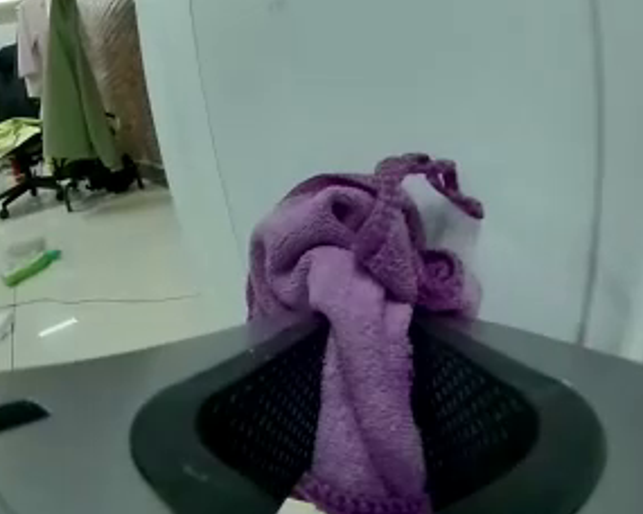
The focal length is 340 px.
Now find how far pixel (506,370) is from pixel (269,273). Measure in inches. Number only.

3.2

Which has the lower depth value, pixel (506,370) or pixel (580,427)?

pixel (580,427)

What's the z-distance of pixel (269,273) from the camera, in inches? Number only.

4.9

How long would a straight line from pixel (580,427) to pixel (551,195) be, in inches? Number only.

2.0

